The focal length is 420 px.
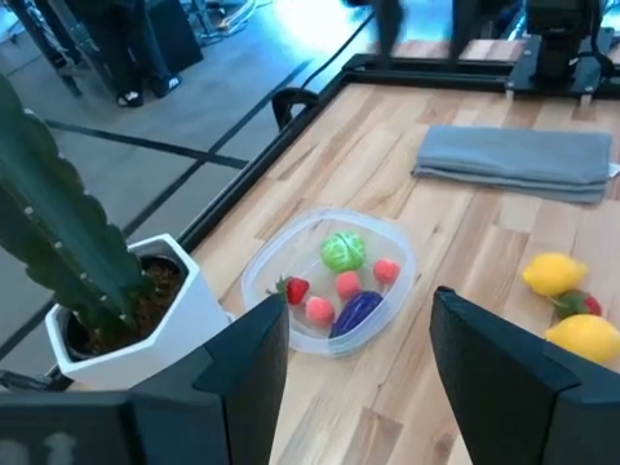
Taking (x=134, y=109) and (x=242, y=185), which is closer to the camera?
(x=242, y=185)

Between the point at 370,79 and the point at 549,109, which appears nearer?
the point at 549,109

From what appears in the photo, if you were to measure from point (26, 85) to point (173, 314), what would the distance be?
16.362 feet

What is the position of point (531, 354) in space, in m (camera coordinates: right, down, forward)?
(0.037, 0.020, 0.068)

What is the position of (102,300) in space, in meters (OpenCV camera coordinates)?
(-0.159, 0.052, 0.322)

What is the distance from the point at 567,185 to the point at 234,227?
44.1cm

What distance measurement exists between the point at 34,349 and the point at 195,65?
265.8cm

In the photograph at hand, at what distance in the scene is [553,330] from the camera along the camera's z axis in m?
0.366

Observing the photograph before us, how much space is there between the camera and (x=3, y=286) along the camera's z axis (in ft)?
6.867

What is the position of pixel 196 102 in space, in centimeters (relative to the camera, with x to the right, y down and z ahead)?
(-81.8, -93.9, 304.5)

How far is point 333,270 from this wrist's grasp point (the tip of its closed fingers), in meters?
0.365

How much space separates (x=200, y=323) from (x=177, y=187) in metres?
2.085

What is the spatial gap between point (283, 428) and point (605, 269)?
362mm

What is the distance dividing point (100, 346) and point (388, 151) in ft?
1.547

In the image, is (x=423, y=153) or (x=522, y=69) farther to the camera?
(x=522, y=69)

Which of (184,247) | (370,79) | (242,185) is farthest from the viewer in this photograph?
(370,79)

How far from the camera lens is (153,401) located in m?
0.040

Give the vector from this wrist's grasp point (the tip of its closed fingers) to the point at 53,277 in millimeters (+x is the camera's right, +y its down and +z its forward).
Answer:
(-195, 12, 191)

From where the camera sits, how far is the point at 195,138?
267.7cm

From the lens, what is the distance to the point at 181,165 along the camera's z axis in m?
2.490

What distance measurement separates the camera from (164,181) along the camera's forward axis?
2.419 metres

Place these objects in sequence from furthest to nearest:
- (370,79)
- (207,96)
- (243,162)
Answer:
1. (207,96)
2. (243,162)
3. (370,79)

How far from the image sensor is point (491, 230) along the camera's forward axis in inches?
19.40

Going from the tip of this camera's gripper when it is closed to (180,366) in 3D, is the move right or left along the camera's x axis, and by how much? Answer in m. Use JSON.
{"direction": "left", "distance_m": 0.033}

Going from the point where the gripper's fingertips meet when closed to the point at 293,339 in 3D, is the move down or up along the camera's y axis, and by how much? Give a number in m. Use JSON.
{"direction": "down", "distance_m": 0.082}

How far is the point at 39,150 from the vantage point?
0.862 ft

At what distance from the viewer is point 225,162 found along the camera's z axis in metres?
2.392
